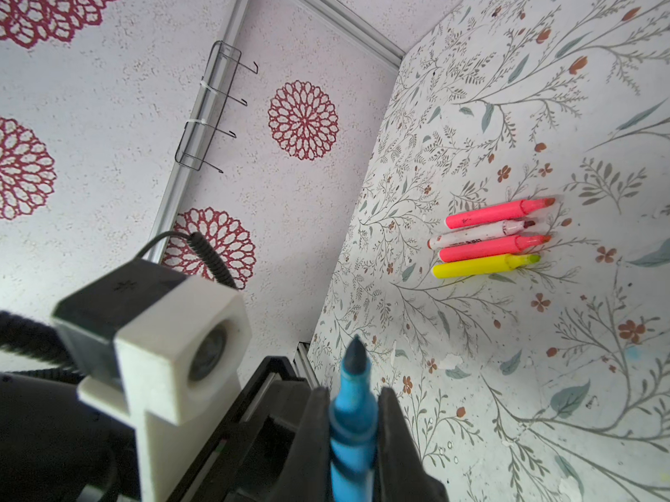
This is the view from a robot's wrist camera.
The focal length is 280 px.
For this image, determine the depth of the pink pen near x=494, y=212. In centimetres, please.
about 26.7 centimetres
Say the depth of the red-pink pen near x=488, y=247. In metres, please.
about 0.263 metres
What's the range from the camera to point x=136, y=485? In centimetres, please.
about 14.0 centimetres
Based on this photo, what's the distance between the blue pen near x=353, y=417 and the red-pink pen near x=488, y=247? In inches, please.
about 9.5 inches
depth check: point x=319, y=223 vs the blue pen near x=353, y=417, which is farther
point x=319, y=223
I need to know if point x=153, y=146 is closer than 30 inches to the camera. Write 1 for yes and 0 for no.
1
